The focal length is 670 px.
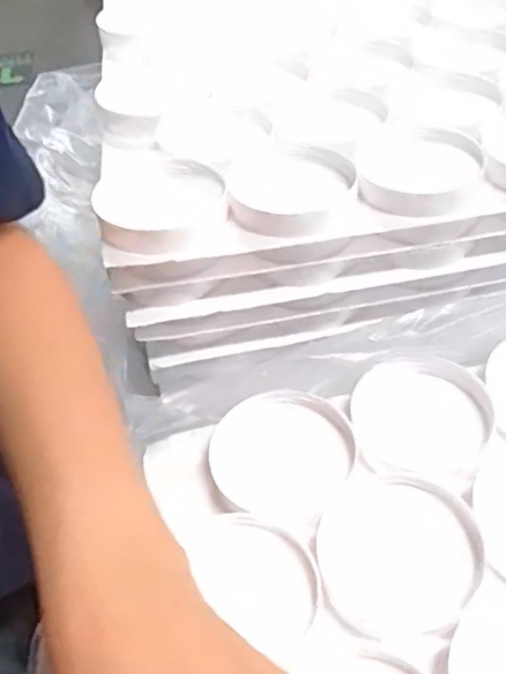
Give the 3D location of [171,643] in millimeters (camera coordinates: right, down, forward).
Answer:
(-24, 93, 206)

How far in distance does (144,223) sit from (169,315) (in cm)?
5.8

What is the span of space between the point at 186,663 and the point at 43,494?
0.258 ft

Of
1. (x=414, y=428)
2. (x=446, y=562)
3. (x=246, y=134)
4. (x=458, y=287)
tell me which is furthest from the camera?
(x=246, y=134)

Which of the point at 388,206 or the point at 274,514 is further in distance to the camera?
the point at 388,206

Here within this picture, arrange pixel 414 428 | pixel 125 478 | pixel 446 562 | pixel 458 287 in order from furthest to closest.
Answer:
pixel 458 287 > pixel 414 428 > pixel 446 562 > pixel 125 478

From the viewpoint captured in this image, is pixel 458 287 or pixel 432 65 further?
pixel 432 65

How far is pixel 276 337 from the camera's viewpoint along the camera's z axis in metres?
0.43

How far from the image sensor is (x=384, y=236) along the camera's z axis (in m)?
0.40

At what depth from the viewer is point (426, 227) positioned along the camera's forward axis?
15.31 inches

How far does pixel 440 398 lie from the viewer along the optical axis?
383 millimetres

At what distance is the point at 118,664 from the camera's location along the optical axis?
199 millimetres

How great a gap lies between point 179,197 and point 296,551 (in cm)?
21.3

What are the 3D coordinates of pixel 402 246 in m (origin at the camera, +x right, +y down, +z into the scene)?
(0.090, -0.054, 0.399)

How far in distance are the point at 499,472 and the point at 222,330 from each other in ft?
0.59

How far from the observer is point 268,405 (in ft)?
1.25

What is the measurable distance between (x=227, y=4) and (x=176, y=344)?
386mm

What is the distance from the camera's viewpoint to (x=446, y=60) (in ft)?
1.60

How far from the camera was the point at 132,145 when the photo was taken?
0.46m

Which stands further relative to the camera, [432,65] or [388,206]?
[432,65]

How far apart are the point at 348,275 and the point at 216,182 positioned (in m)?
0.10

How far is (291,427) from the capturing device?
14.67 inches

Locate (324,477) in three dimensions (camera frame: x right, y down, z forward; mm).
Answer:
(38, 74, 354)
